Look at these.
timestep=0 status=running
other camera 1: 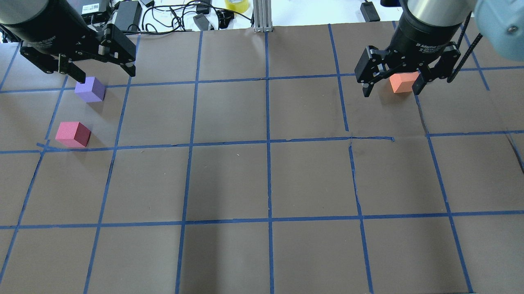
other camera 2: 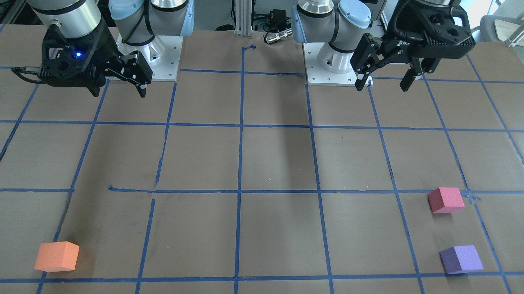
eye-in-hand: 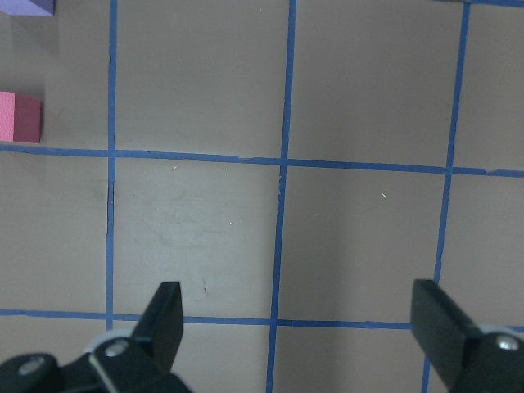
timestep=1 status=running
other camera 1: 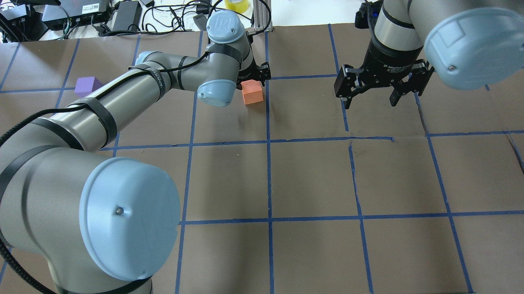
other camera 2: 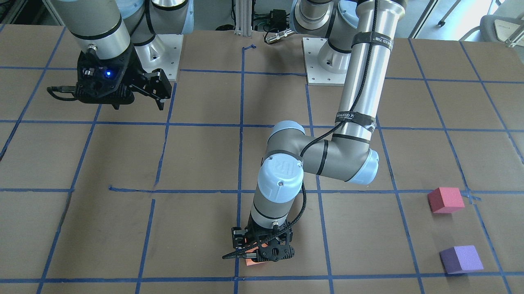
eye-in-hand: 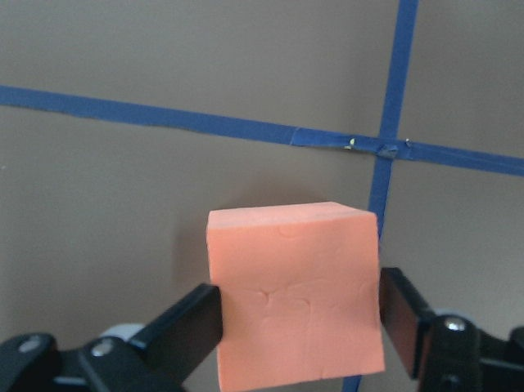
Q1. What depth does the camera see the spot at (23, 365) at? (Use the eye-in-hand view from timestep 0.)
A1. approx. 91 millimeters

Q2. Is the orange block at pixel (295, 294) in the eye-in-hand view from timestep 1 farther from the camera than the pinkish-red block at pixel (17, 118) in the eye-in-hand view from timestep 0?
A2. no

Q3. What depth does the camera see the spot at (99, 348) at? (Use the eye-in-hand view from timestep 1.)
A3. approx. 99 millimeters

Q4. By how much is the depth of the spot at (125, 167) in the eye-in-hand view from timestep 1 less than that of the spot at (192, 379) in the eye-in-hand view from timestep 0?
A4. 390 millimeters

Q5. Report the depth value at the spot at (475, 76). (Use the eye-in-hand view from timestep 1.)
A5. approx. 204 millimeters

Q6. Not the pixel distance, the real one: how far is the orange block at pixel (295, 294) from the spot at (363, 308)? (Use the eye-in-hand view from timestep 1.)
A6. approx. 27 millimeters

